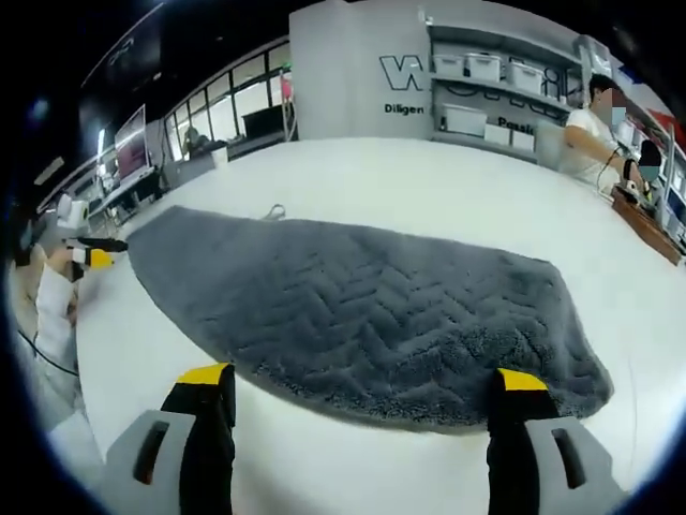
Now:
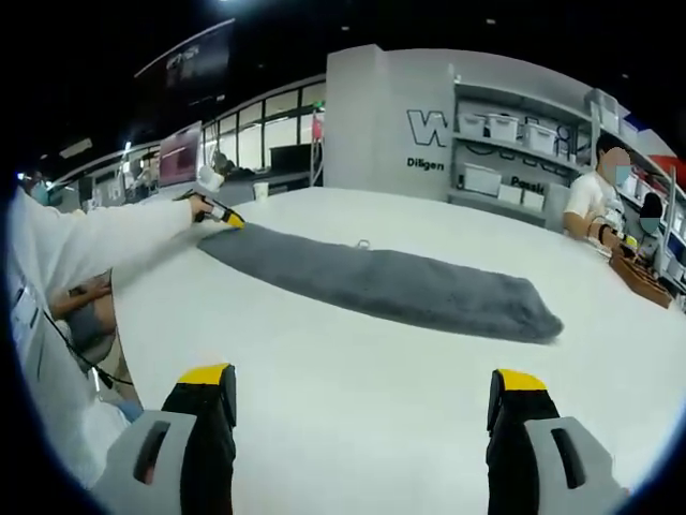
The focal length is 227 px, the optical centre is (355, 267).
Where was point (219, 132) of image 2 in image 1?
[189, 112]
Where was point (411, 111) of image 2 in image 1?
[383, 57]
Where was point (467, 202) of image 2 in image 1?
[452, 141]
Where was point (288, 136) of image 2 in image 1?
[260, 101]
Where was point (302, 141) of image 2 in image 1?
[274, 103]
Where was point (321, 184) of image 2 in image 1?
[294, 141]
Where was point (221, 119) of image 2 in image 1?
[189, 98]
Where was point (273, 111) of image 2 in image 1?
[242, 79]
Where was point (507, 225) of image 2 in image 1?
[493, 159]
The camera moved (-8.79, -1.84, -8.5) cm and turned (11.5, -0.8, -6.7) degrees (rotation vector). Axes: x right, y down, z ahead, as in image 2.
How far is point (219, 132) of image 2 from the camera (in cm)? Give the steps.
Same point in image 1: (189, 112)
Lens distortion: too large to triangulate
Depth ≈ 453.5 cm
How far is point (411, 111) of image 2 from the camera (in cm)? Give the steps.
Same point in image 1: (383, 57)
Lens distortion: too large to triangulate
Depth ≈ 226.2 cm
